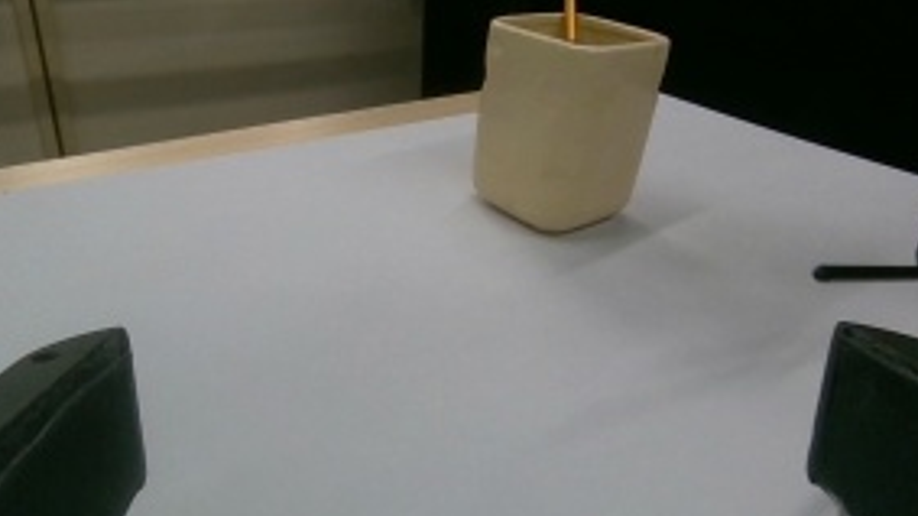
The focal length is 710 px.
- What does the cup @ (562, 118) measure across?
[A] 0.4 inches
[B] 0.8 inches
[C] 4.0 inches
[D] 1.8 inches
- [C] 4.0 inches
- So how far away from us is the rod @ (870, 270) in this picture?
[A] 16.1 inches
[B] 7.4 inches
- [A] 16.1 inches
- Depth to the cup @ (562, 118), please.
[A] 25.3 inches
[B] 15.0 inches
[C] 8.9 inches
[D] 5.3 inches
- [B] 15.0 inches
